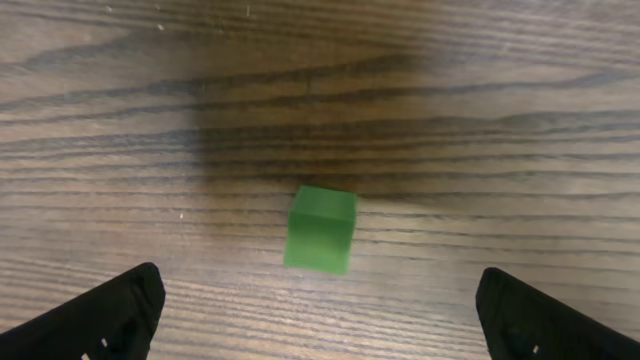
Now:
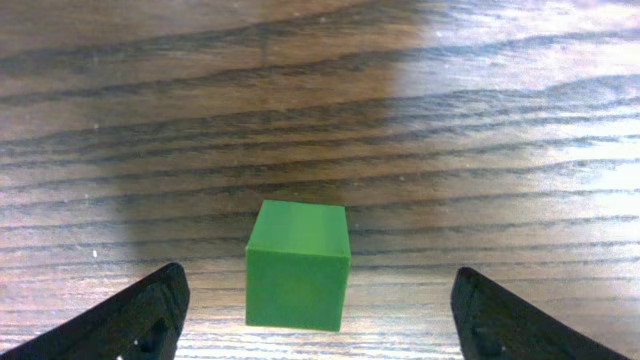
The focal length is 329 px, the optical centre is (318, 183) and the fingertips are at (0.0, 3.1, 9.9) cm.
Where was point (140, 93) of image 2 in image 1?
[227, 109]
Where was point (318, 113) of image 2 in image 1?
[342, 128]
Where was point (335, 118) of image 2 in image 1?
[353, 131]
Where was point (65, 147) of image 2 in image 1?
[175, 140]
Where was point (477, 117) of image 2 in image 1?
[451, 136]
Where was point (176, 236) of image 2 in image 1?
[238, 207]
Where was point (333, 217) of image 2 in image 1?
[346, 198]
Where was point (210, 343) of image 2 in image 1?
[251, 294]
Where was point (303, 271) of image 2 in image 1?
[324, 228]
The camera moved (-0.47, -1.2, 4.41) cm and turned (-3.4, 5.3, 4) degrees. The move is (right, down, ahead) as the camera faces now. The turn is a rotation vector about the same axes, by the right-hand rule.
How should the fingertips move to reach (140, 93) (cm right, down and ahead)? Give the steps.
In image 1: (227, 109)
Lens distortion: small
With the camera's turn undone = (227, 109) rotated by (3.4, -5.3, -4) degrees = (186, 93)
Parallax in x = 186 - 140 = 46 px
Pixels from centre = 186 - 318 = -132 px
Depth = (focal length · move right - pixels from centre · move ahead) / parallax = (329 · (-0.47) - (-132) · 4.41) / 46 = (-154.63 - (-582.12)) / 46 = 427.49 / 46 = 9.3 cm
Right of the camera = (x - centre x) · depth / focal length = (140 - 318) · 9.3 / 329 = -5.0 cm
Down from the camera = (y - centre y) · depth / focal length = (93 - 183) · 9.3 / 329 = -2.5 cm
From the fingertips = (right, down, depth) - fingertips = (-5.0, -2.5, 9.3) - (0.0, 3.1, 9.9) = (-5.0, -5.6, -0.6) cm
Would the fingertips close on that exact spot? no
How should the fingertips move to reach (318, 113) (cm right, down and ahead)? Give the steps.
In image 1: (342, 128)
Lens distortion: small
With the camera's turn undone = (342, 128) rotated by (3.4, -5.3, -4) degrees = (307, 107)
Parallax in x = 307 - 318 = -11 px
Pixels from centre = 307 - 318 = -11 px
Depth = (focal length · move right - pixels from centre · move ahead) / parallax = (329 · (-0.47) - (-11) · 4.41) / (-11) = (-154.63 - (-48.51)) / (-11) = -106.12 / (-11) = 9.6 cm
Right of the camera = (x - centre x) · depth / focal length = (318 - 318) · 9.6 / 329 = 0.0 cm
Down from the camera = (y - centre y) · depth / focal length = (113 - 183) · 9.6 / 329 = -2.0 cm
From the fingertips = (right, down, depth) - fingertips = (0.0, -2.0, 9.6) - (0.0, 3.1, 9.9) = (0.0, -5.1, -0.3) cm
Would the fingertips close on that exact spot? no
